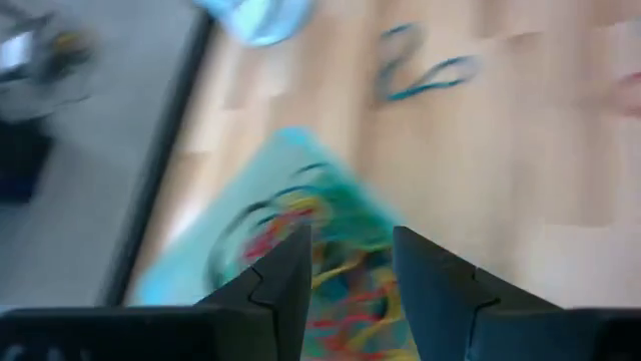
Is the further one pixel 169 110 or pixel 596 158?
pixel 169 110

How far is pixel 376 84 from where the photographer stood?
30.4 cm

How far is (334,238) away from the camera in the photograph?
244mm

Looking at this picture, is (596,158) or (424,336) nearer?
(424,336)

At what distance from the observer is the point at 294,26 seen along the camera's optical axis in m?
0.363

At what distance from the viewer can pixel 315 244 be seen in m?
0.243

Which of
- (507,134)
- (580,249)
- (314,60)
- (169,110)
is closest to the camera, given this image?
(580,249)

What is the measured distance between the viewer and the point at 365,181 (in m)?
0.279

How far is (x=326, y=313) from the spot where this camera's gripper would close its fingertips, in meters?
0.142

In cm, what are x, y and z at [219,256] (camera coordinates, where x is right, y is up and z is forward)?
(-9.4, -6.6, 29.4)

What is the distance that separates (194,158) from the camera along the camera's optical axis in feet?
1.209

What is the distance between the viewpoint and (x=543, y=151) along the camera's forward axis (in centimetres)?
23.1

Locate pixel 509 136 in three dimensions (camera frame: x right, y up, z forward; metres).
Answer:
(0.140, 0.035, 0.244)

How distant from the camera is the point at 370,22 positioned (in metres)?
0.329

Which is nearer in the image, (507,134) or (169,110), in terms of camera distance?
(507,134)

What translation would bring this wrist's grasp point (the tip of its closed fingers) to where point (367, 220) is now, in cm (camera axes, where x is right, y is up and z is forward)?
(2.4, -0.9, 14.3)

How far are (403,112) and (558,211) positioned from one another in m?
0.137

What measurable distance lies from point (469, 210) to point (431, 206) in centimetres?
2.7

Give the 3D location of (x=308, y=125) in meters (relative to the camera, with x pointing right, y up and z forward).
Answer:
(-0.014, 0.057, 0.320)

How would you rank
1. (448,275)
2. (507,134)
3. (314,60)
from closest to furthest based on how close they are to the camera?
1. (448,275)
2. (507,134)
3. (314,60)

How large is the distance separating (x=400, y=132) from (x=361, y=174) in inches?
1.94

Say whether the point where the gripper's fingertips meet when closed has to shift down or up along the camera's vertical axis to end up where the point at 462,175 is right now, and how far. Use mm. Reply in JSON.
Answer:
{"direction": "up", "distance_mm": 25}

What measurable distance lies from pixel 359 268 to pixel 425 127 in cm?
12.9

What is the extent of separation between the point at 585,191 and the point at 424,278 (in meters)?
0.202

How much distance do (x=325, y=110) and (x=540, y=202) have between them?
19.5 cm

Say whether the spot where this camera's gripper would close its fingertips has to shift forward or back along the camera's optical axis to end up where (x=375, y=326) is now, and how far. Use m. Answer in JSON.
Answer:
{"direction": "forward", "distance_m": 0.115}

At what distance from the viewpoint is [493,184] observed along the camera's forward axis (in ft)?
0.781
